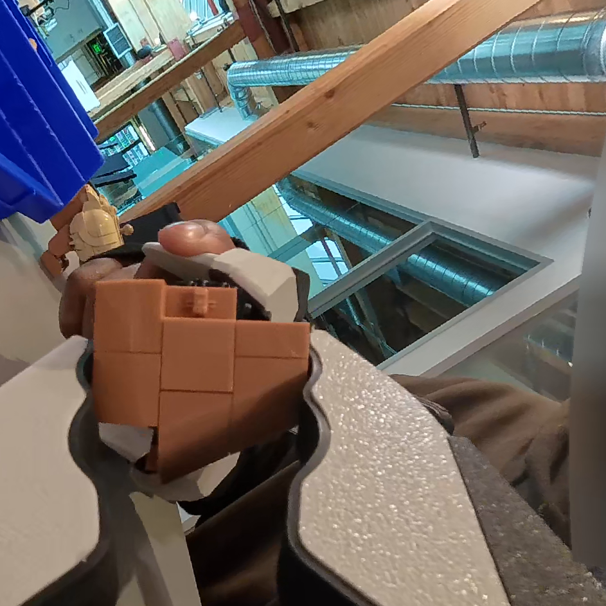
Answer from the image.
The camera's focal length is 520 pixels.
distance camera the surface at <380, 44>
approximately 195cm
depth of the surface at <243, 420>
approximately 11cm
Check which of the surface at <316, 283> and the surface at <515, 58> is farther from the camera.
the surface at <316, 283>
